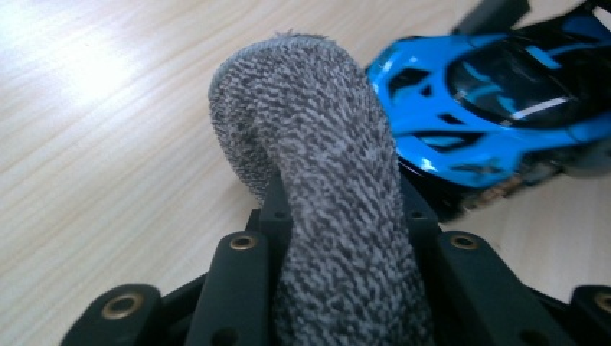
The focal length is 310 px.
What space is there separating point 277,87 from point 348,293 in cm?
5.9

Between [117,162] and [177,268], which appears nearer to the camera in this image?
[177,268]

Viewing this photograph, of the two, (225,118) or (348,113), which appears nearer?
(348,113)

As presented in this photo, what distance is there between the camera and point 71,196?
14.8 centimetres

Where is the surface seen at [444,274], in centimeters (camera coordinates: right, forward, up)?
(2.9, 6.4, -2.1)

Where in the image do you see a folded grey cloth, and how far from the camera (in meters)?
(324, 165), 0.075 meters

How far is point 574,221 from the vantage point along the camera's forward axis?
0.546 ft

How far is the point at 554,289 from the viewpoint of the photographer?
14.6 centimetres

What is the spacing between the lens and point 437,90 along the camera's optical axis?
0.109m

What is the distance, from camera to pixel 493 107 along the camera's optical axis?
10.6 cm

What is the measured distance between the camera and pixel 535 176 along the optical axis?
104 mm

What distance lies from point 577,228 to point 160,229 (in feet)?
0.696

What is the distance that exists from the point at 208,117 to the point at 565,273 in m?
0.202

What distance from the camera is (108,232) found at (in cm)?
14.1

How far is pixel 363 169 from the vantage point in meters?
0.075

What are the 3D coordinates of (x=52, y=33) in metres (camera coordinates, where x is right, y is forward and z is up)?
(-0.169, 0.208, 0.093)

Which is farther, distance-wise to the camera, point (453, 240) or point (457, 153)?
point (457, 153)

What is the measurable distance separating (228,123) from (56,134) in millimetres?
120
